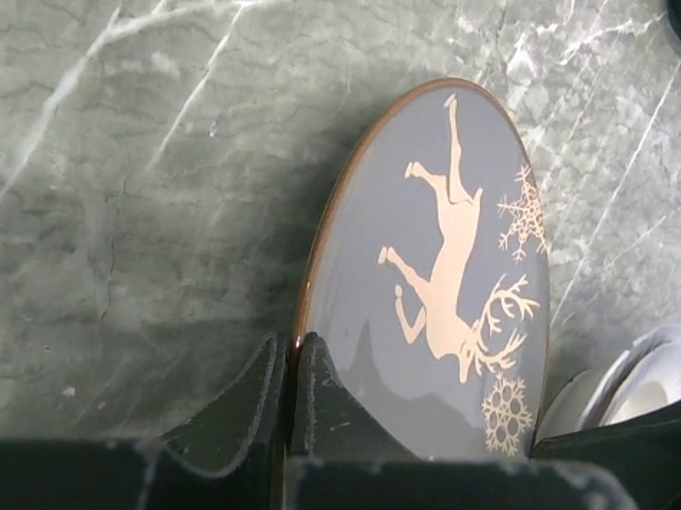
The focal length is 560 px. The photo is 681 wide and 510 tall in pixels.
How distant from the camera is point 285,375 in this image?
0.11m

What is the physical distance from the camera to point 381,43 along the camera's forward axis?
216 mm

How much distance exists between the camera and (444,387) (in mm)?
243

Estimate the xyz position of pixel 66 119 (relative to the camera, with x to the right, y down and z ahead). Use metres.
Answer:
(-0.072, -0.036, 0.147)

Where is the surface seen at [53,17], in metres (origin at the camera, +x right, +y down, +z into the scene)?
(-0.073, -0.060, 0.141)

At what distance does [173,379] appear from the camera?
0.18m

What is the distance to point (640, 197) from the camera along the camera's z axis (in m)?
0.40

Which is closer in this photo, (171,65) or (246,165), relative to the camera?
(171,65)

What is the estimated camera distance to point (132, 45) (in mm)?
156

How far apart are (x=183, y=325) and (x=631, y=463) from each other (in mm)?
236

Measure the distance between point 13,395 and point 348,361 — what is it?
0.332 feet

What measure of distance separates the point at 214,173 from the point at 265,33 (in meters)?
0.05

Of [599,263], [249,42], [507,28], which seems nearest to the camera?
[249,42]

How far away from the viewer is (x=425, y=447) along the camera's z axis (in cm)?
23.6

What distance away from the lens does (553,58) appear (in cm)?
29.4

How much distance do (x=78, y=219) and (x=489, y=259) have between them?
0.571ft

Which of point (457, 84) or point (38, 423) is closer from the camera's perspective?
point (38, 423)

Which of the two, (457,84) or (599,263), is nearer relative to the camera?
(457,84)

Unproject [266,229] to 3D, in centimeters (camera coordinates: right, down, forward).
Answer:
(-2.6, -0.9, 19.6)

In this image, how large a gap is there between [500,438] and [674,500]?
0.320 feet

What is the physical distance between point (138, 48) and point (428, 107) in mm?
101

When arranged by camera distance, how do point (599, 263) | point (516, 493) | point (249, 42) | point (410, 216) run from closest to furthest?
point (516, 493) < point (249, 42) < point (410, 216) < point (599, 263)

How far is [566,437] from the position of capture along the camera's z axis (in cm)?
28.2
